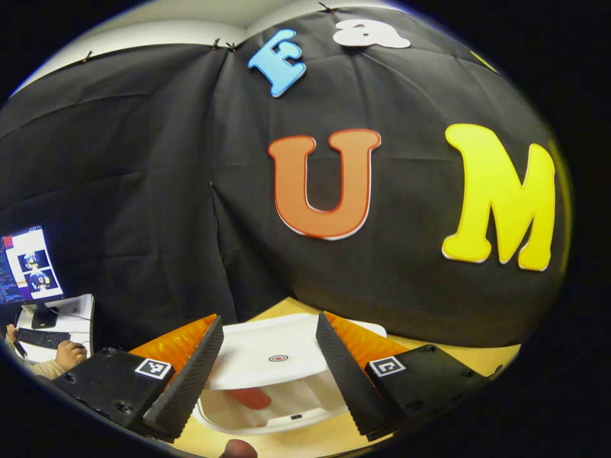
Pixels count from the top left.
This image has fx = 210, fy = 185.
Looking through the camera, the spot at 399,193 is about 39 centimetres away.
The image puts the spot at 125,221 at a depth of 50 centimetres.
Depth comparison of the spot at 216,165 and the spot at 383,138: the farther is the spot at 216,165.
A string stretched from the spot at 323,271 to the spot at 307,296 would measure 14 centimetres.
